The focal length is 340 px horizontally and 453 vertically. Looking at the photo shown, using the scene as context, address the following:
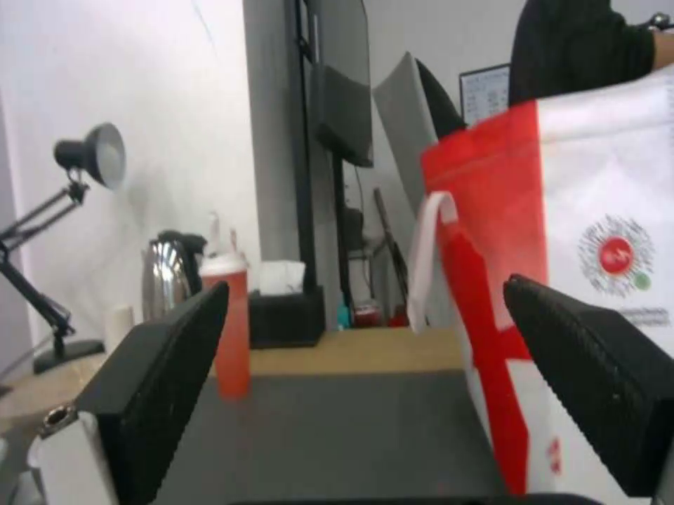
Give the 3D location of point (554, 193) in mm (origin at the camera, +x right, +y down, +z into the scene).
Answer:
(172, -37, 268)

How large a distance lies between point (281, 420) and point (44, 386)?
0.39m

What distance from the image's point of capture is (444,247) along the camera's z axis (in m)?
0.37

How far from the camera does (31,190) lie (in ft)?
3.61

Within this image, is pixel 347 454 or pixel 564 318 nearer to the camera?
pixel 564 318

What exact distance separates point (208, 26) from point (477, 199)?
0.89 m

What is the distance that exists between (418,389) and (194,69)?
861mm

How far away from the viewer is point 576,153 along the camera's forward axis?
26.3 cm

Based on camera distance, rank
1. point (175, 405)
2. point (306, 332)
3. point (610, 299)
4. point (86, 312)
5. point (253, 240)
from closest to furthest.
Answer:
point (175, 405)
point (610, 299)
point (306, 332)
point (253, 240)
point (86, 312)

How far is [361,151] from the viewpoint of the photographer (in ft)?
4.62

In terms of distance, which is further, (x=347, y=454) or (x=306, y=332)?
(x=306, y=332)

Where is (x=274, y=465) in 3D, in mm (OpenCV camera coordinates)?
(-81, 201, 432)

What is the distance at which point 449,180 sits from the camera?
1.112 ft

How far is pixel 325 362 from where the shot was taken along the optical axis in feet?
2.40

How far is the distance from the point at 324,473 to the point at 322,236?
0.99 metres

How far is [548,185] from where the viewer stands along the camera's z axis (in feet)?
0.88

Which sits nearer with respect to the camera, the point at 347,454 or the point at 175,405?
the point at 175,405

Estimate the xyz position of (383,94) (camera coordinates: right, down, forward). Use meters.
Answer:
(0.262, -0.688, 1.938)

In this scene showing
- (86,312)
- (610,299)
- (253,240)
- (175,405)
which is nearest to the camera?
(175,405)

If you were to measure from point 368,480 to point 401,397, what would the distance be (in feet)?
0.60

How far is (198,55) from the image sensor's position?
0.94m

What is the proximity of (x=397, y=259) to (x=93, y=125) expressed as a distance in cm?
245.6

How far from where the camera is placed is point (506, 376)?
303 mm
